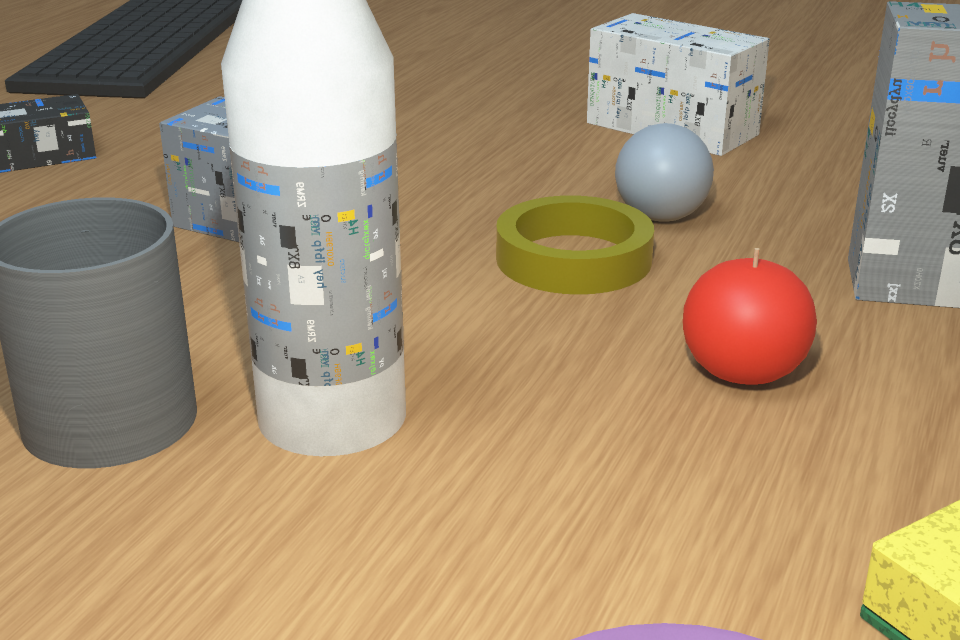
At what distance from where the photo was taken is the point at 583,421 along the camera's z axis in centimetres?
62.8

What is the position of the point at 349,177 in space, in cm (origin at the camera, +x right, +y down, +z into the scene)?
(-5.7, -6.2, 53.8)

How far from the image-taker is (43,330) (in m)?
0.558

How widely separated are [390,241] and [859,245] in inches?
12.76

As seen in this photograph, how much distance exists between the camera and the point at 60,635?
0.491 m

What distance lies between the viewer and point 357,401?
59.1 cm

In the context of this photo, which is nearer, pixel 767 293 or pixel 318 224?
pixel 318 224

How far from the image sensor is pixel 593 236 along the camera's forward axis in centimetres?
82.9

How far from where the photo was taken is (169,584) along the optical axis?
0.518 meters

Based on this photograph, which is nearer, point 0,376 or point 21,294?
point 21,294

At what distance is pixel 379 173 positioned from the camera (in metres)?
0.550

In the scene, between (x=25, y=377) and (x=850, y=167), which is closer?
(x=25, y=377)

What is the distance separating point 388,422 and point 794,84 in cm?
67.1

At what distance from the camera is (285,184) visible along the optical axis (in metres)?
0.535

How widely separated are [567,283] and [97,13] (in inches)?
32.93

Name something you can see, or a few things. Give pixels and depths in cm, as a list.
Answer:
- box [677,79]: 96.3 cm
- ball [664,172]: 81.0 cm

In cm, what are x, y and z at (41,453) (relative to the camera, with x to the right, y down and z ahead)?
(-21.2, 6.5, 59.6)

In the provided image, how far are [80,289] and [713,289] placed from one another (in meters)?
0.311
